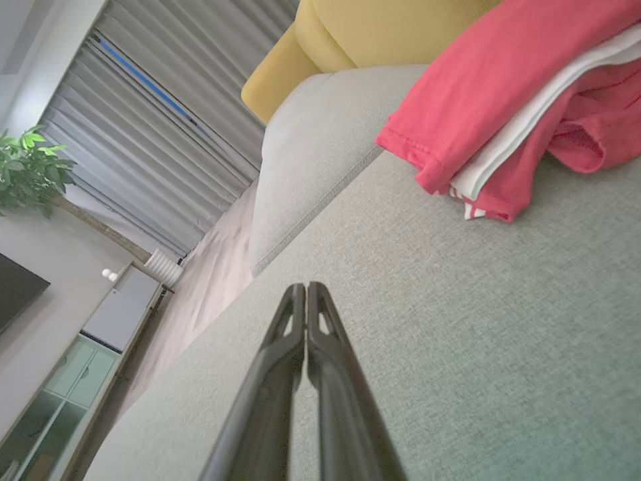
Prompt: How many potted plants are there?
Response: There is one potted plant.

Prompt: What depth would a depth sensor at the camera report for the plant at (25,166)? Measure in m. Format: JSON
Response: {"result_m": 2.55}

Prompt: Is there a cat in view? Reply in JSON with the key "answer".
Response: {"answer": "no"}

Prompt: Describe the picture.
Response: A tilted view of a living room shows a gripper over a light grey sofa with red and white fabric on it, a yellow backrest, grey curtains, a plant and a low cabinet in the background.

